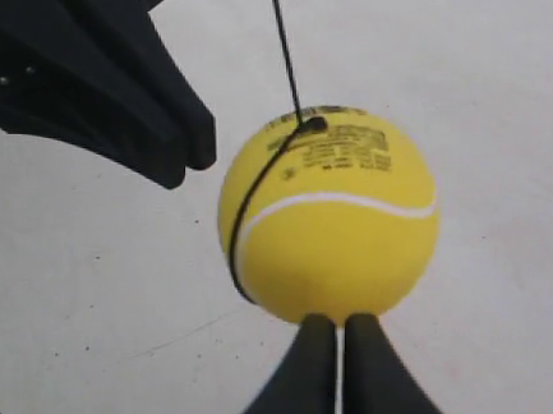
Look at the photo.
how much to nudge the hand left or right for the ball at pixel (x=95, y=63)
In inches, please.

left by 2.5 in

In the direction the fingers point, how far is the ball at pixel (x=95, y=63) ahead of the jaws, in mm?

about 63 mm

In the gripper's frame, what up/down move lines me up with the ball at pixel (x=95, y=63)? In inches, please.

up by 1.8 in

